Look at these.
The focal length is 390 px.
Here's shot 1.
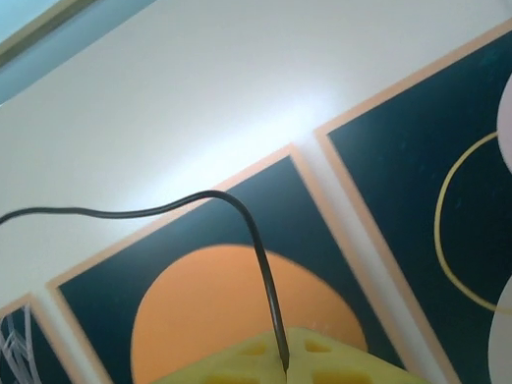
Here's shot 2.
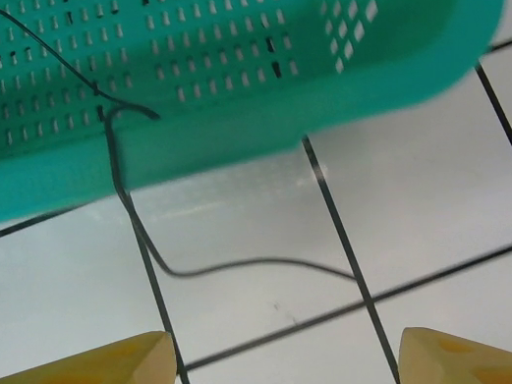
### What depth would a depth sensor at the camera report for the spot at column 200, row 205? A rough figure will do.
About 21 centimetres

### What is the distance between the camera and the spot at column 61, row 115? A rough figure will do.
About 22 centimetres

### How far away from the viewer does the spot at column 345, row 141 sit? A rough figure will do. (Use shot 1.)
About 39 centimetres

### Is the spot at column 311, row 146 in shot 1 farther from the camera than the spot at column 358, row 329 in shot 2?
Yes

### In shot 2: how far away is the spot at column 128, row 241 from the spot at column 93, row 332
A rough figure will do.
About 5 centimetres

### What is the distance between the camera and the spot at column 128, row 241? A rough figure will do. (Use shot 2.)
About 21 centimetres

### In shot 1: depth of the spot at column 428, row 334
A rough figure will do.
About 38 centimetres

